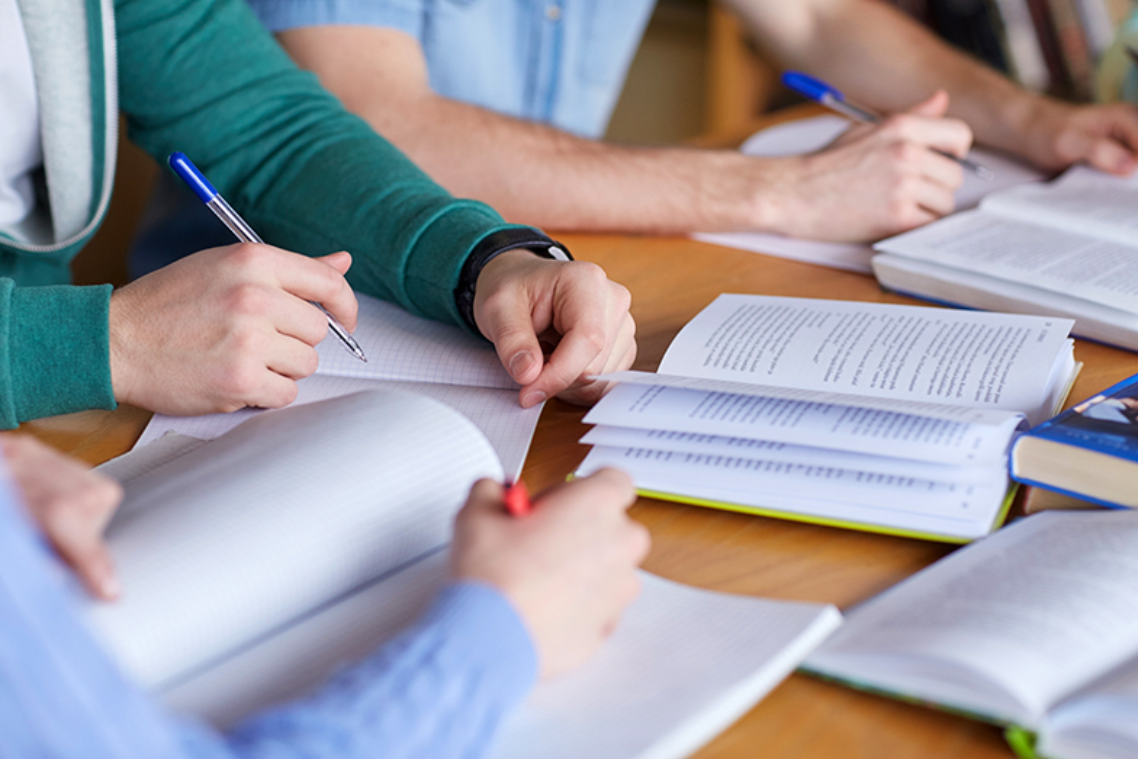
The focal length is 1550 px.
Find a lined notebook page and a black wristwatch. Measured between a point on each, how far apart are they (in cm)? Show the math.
Lined notebook page: pixel (282, 523), depth ≈ 56.0 cm
Black wristwatch: pixel (495, 251), depth ≈ 78.6 cm
Offset across the image ≈ 13.4 cm
Depth offset = 78.6 - 56.0 = 22.6 cm
Straight-line distance = sqrt(offset across the image^2 + depth offset^2) = sqrt(13.4^2 + 22.6^2) = 26.3 cm
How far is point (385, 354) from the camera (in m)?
0.78
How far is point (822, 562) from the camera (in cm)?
61.8
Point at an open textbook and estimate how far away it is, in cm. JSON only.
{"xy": [839, 412], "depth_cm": 65.6}
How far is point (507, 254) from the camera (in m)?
0.79
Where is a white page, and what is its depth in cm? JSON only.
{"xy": [803, 423], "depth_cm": 64.8}
